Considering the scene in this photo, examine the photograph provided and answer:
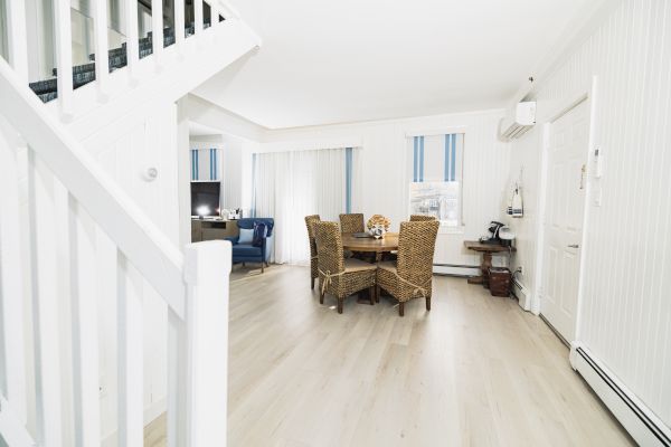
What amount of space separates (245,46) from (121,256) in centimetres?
237

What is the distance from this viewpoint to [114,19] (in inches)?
94.7

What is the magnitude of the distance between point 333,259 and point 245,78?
2355 millimetres

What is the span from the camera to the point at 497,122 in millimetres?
4395

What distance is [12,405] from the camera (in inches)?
31.6

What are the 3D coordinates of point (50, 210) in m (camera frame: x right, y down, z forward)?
(-0.74, -0.03, 0.76)

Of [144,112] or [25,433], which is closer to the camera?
[25,433]

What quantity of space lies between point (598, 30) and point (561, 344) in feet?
8.00

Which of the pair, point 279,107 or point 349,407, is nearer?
point 349,407

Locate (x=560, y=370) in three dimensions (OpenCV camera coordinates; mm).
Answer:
(1625, 1060, 2102)

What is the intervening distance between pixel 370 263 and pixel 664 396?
2574 mm

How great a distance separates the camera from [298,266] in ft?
18.1

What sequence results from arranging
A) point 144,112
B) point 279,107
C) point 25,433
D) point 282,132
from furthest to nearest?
1. point 282,132
2. point 279,107
3. point 144,112
4. point 25,433

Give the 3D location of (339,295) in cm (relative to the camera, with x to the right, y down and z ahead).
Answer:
(4, 78, 314)

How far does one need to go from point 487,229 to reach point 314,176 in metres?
3.07

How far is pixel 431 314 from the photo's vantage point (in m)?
3.13

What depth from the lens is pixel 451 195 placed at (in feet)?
15.7

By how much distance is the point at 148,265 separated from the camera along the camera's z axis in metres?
0.62

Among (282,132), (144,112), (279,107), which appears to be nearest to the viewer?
(144,112)

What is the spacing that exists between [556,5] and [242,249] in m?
4.64

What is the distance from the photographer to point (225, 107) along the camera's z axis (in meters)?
4.45

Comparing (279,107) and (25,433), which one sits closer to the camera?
(25,433)

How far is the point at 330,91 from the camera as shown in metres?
3.76
